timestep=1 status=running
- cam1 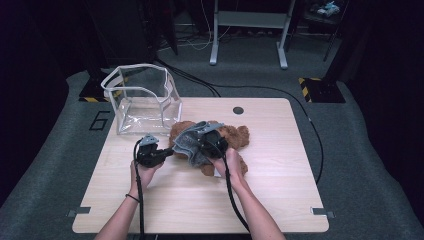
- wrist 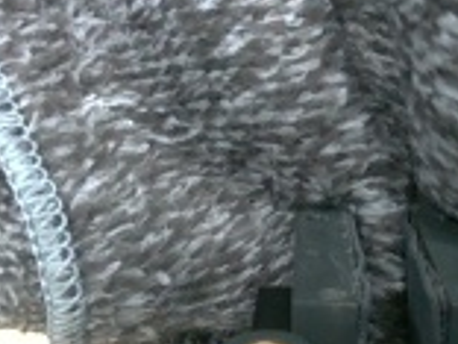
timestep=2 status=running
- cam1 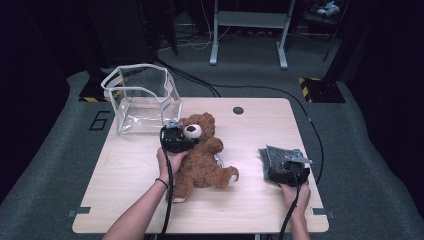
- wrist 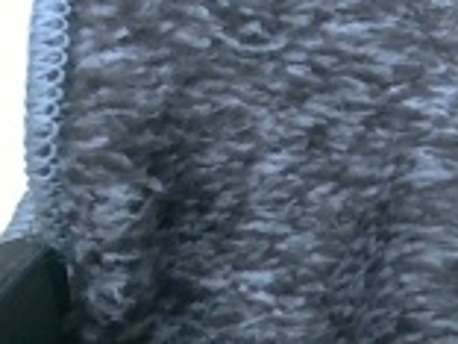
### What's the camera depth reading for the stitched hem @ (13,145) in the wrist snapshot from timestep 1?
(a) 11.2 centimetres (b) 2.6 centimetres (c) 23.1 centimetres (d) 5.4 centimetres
a

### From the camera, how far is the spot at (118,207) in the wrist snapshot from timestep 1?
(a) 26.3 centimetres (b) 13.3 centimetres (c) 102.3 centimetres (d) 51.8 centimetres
b

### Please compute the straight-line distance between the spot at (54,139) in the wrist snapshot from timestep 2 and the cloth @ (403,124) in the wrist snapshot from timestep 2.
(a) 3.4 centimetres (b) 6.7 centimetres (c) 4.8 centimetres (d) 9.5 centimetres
c

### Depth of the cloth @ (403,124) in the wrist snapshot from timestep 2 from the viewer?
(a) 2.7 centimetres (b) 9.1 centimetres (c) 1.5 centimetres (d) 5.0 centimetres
b

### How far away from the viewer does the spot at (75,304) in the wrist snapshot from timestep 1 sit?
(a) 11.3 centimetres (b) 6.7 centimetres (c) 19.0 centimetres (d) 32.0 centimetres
a

